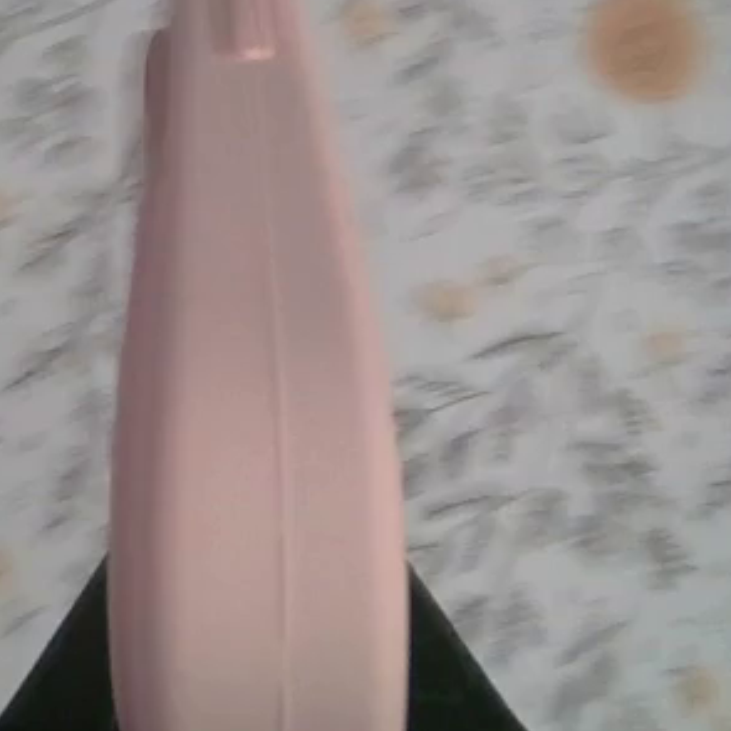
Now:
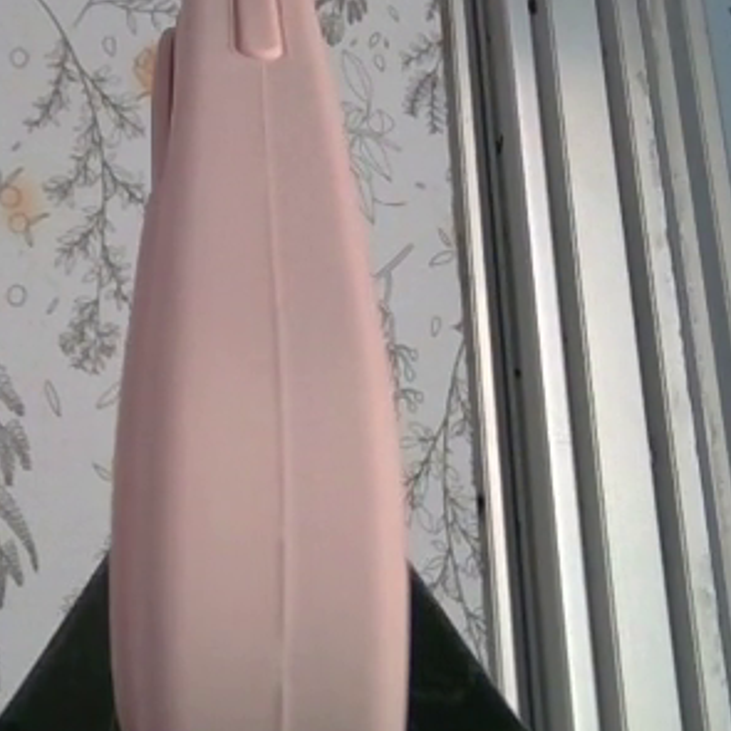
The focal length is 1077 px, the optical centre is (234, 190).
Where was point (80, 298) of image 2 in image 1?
[415, 125]
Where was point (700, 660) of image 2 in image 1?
out of view
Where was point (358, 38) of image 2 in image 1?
out of view
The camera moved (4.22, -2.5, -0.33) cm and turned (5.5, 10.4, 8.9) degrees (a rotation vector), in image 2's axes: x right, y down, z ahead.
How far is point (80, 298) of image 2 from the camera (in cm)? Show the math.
Same point in image 1: (415, 125)
Lens distortion: small
Corrected for the turn = (415, 125) rotated by (-5.5, -10.4, -8.9) degrees = (214, 217)
Parallax in x = 214 - 80 = 134 px
Pixels from centre = 214 - 234 = -20 px
Depth = (focal length * move right - pixels from centre * move ahead) / parallax = (1077 * 4.22 - (-20) * (-0.33)) / 134 = (4544.94 - 6.6) / 134 = 4538.34 / 134 = 33.9 cm
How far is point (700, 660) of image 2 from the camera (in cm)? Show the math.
Same point in image 1: out of view, so can't triangulate
Depth by eye ~ 34.8 cm
